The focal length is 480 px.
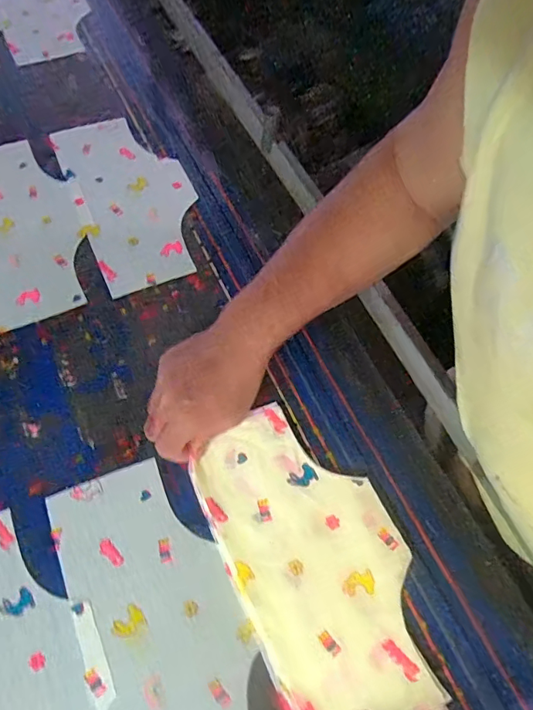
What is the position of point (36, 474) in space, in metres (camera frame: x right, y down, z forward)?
(-0.233, 0.121, 0.468)

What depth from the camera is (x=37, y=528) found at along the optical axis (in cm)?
44.2

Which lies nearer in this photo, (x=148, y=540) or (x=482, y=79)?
(x=482, y=79)

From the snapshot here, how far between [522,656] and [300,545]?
0.23m

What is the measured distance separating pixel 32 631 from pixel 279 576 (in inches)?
8.80

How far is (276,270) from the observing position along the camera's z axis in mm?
443

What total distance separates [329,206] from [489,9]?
0.635 ft

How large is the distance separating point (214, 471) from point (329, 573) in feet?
0.47

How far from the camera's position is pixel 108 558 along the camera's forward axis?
1.424 ft

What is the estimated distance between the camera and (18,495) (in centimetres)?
45.7

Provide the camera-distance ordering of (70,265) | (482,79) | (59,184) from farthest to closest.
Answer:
(59,184) → (70,265) → (482,79)

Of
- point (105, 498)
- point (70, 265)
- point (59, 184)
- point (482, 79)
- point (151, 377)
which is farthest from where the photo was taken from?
point (59, 184)

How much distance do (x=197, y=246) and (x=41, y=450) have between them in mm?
314

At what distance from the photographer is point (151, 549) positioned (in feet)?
1.45

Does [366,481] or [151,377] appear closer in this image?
[366,481]

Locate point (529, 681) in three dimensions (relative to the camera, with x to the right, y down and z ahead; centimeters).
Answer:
(23.6, 29.5, 42.7)

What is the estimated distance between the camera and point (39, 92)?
0.83 meters

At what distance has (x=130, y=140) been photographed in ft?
2.29

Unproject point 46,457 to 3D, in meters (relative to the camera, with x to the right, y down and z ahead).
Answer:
(-0.227, 0.106, 0.478)

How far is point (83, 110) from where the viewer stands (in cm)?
90.1

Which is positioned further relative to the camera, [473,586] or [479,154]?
[473,586]

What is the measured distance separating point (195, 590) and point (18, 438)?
23.9cm

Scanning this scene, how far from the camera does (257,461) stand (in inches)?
18.83
